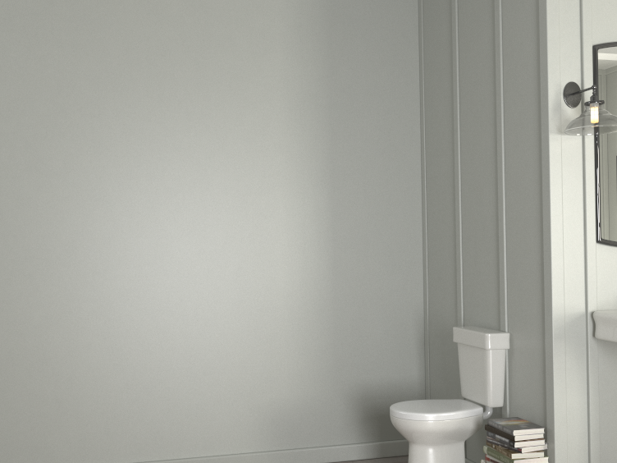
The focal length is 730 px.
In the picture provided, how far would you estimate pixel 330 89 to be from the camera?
13.3 feet

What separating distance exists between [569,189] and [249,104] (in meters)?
1.70

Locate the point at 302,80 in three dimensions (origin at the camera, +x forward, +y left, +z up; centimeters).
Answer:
(401, 3, 83)

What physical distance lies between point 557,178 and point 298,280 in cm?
148

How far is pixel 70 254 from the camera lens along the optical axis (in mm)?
3612

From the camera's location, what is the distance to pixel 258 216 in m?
3.91

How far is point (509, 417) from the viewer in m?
3.38

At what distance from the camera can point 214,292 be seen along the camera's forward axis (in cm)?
383

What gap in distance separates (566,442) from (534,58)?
1.63 metres

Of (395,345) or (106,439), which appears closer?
(106,439)

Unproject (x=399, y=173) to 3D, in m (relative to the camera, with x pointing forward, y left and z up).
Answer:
(4.17, -0.52, 0.33)

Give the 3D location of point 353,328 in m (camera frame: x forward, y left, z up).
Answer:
(4.06, -0.25, -0.54)

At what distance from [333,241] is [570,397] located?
1491 millimetres

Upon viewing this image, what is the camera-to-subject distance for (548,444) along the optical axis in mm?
3090

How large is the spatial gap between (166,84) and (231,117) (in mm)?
380

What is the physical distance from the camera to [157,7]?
3.79m

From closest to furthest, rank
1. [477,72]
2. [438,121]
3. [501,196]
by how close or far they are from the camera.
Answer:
[501,196]
[477,72]
[438,121]

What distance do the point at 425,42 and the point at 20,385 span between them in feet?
9.36

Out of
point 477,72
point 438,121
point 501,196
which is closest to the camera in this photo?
point 501,196

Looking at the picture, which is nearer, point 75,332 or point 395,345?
point 75,332

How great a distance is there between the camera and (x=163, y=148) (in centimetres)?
377

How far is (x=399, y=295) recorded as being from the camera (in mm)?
4143

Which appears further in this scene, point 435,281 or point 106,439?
point 435,281
